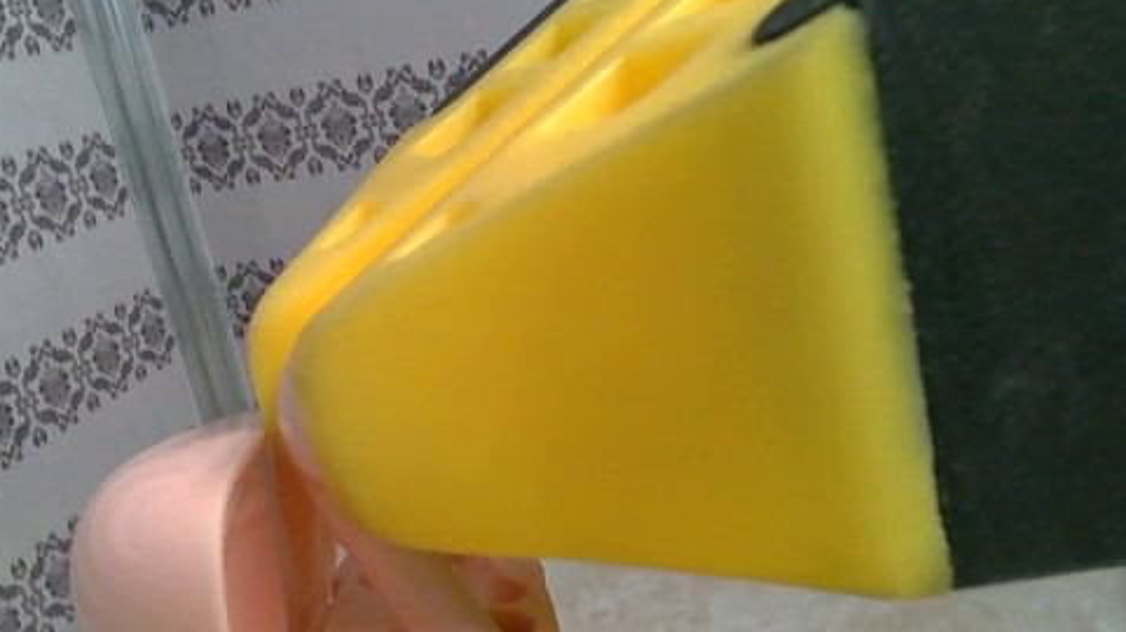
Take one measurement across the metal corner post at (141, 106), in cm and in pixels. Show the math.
True size ≈ 4.8 cm
Opposite edges: (108, 116), (164, 100)
Size in pixels = √((164 − 108)² + (116 − 100)²) = 58 px
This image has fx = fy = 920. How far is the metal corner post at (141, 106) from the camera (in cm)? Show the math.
Distance = focal length × true size / size in pixels = 920 × 4.8 / 58 = 76.1 cm
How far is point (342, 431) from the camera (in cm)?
6.1
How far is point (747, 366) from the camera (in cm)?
5.0
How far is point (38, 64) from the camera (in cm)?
69.2
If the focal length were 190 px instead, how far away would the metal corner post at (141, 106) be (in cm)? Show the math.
Distance = focal length × true size / size in pixels = 190 × 4.8 / 58 = 15.7 cm
